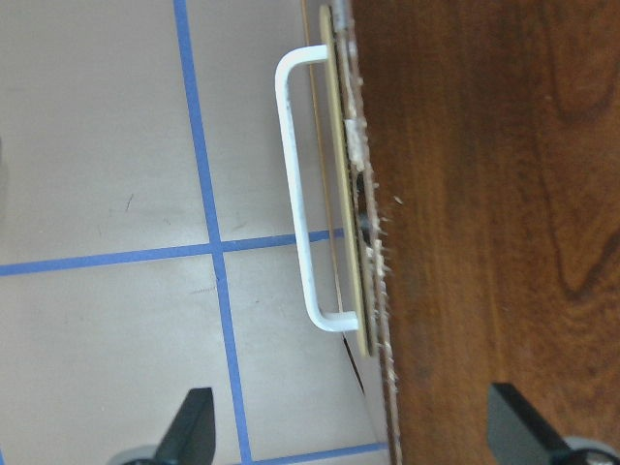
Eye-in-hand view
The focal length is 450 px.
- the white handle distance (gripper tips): 5 in
